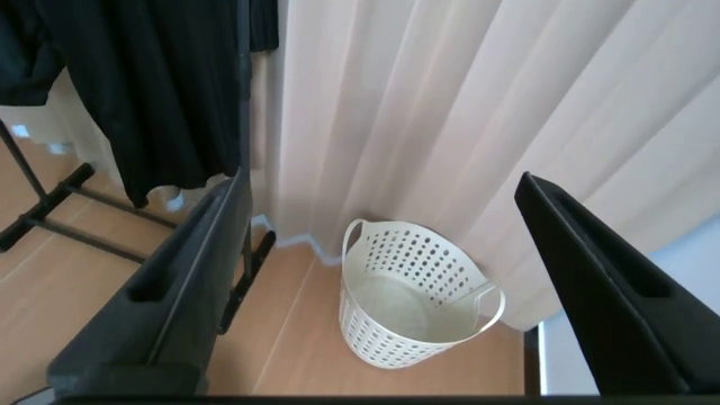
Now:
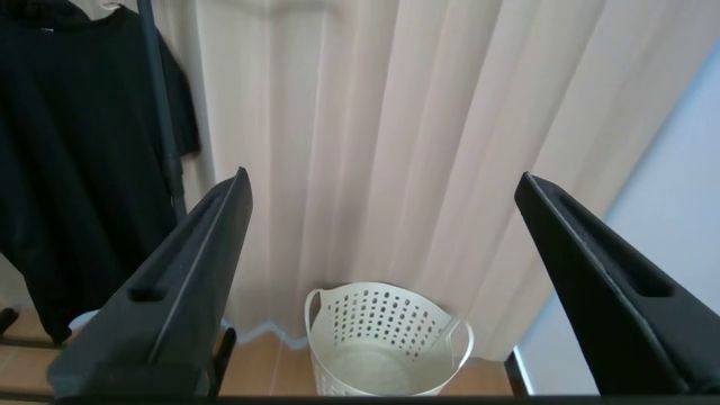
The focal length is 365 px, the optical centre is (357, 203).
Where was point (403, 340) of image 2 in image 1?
[431, 285]
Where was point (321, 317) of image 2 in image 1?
[358, 246]
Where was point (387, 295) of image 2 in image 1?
[428, 240]
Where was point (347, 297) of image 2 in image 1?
[387, 232]
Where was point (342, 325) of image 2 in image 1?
[376, 256]
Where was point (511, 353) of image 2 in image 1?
[535, 327]
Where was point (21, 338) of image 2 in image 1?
[96, 192]
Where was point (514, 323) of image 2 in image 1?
[548, 301]
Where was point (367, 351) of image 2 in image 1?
[393, 285]
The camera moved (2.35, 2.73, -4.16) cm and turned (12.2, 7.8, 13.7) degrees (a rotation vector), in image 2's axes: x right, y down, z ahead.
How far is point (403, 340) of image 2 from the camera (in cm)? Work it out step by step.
Match in image 1: (431, 285)
Lens distortion: small
With the camera's turn undone = (431, 285) rotated by (-12.2, -7.8, -13.7) degrees = (411, 353)
Disparity in y = 353 - 340 = 13 px
Pixels from centre = 353 - 203 = 150 px
Depth = (focal length × move down - pixels from centre × move ahead) / disparity = (365 × 2.73 - 150 × (-4.16)) / 13 = (996.45 - (-624)) / 13 = 1620.45 / 13 = 124.7 cm
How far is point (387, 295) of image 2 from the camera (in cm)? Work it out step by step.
Match in image 1: (428, 240)
Lens distortion: small
With the camera's turn undone = (428, 240) rotated by (-12.2, -7.8, -13.7) degrees = (396, 307)
Disparity in y = 307 - 295 = 12 px
Pixels from centre = 307 - 203 = 104 px
Depth = (focal length × move down - pixels from centre × move ahead) / disparity = (365 × 2.73 - 104 × (-4.16)) / 12 = (996.45 - (-432.64)) / 12 = 1429.09 / 12 = 119.1 cm
